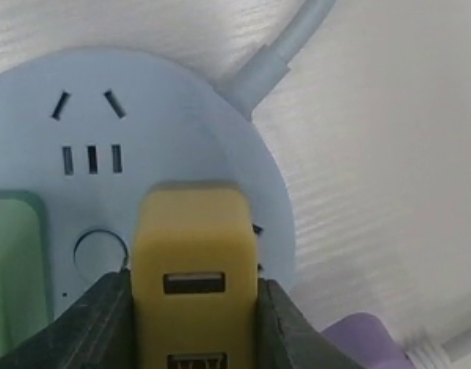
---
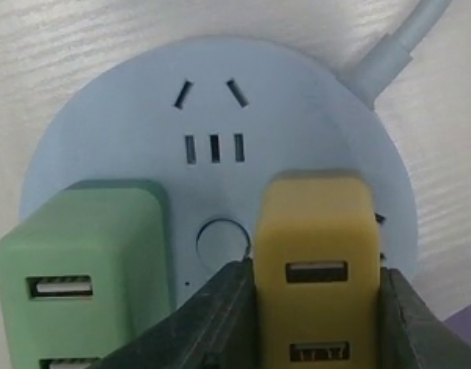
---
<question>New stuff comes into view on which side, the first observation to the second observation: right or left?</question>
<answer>left</answer>
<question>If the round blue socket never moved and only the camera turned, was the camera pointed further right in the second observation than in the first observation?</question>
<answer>no</answer>
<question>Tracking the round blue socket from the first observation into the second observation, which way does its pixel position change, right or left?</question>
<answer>right</answer>
